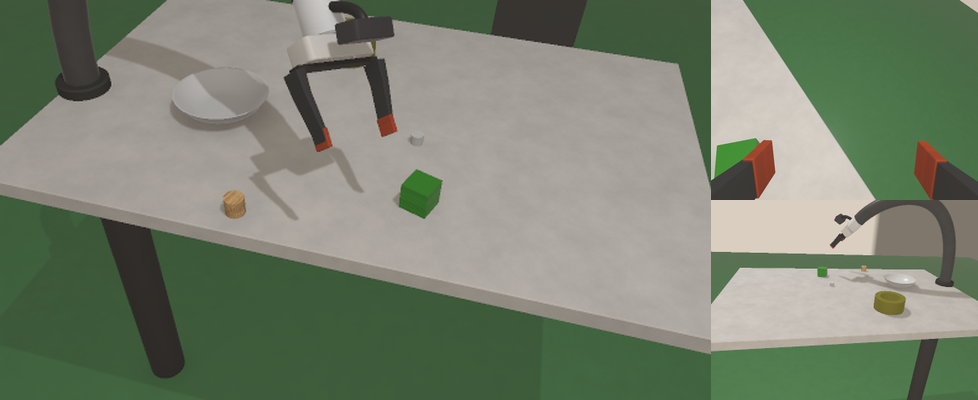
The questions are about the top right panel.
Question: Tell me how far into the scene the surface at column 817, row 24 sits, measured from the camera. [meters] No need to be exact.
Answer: I'd estimate 1.86 m.

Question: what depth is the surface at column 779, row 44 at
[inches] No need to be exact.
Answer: The depth is 61 in.

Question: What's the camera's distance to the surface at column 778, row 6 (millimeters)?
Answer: It's about 1863 mm away.

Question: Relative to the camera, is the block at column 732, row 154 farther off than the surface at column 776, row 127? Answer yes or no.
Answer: no

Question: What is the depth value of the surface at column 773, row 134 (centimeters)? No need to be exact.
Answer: The depth is 26 cm.

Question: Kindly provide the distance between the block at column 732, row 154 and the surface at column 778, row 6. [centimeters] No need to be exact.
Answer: Approximately 214 cm.

